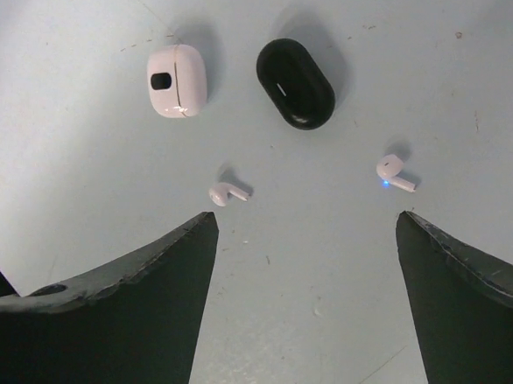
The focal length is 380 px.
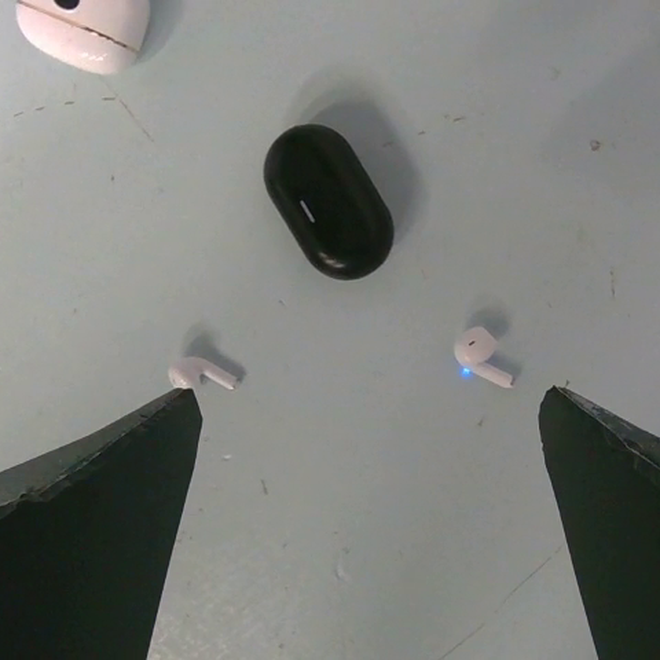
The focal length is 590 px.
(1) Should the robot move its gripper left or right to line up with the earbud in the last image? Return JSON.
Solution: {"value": "right"}
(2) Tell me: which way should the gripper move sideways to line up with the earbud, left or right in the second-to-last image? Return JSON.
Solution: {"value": "right"}
